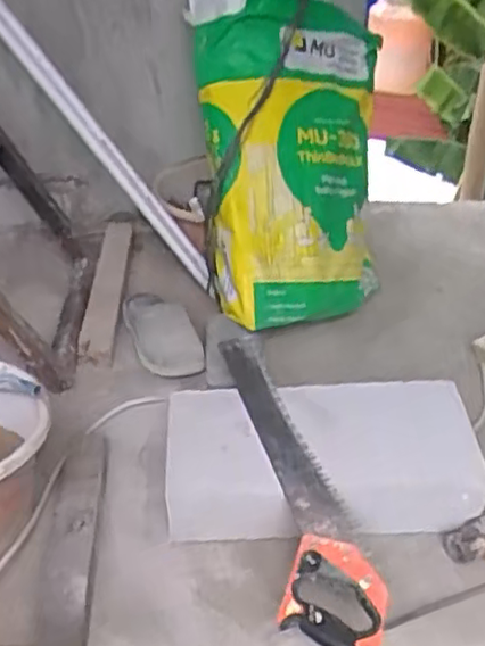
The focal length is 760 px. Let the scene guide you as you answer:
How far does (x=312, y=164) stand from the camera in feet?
4.225

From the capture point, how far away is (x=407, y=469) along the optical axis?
0.984 m

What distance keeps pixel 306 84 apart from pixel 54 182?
2.098 feet

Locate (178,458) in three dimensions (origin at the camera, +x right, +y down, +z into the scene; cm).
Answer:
(-9.1, 19.2, 105.9)

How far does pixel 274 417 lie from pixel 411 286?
2.050 ft

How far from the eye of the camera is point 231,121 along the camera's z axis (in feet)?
4.166

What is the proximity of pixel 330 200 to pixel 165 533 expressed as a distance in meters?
0.631

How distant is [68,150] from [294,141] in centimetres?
51.5

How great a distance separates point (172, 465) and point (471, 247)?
84.9cm

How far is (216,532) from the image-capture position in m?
1.016

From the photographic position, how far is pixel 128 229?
1642 millimetres

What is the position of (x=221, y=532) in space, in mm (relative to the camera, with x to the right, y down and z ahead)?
(-29, 285, 1015)

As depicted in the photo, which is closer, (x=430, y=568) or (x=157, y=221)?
(x=430, y=568)

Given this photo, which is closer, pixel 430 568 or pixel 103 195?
pixel 430 568

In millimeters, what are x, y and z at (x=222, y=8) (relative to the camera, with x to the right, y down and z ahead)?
(-32, -494, 1229)

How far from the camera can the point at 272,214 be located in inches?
50.92

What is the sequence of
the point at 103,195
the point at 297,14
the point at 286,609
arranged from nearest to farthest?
the point at 286,609 < the point at 297,14 < the point at 103,195

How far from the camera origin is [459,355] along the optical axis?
129.6 centimetres

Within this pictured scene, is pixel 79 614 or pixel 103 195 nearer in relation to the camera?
pixel 79 614

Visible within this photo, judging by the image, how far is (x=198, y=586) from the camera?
96.5 cm

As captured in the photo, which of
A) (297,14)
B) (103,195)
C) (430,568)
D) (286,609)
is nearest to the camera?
(286,609)

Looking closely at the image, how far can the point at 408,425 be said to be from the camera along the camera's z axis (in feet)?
3.309

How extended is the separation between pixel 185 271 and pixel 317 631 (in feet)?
2.596
